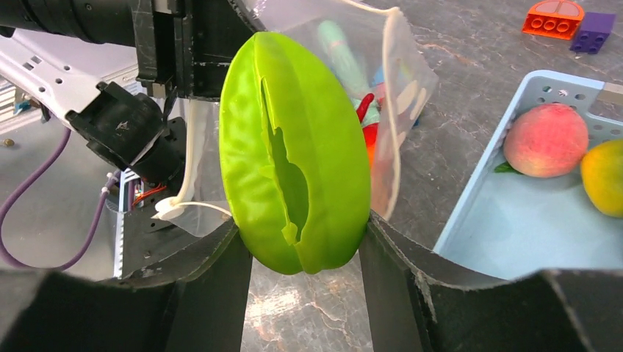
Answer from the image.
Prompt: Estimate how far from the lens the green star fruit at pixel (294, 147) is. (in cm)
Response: around 10.3 centimeters

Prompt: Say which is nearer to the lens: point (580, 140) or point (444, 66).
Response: point (580, 140)

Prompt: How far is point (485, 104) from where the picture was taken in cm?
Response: around 41.9 centimeters

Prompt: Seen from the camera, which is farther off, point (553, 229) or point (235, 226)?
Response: point (553, 229)

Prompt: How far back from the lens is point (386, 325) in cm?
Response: around 8.7 centimeters

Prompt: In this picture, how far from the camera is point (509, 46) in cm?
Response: around 46.0 centimeters

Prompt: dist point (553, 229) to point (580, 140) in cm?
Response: around 9.2 centimeters

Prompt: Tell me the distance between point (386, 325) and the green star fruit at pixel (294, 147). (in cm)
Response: around 6.0 centimeters

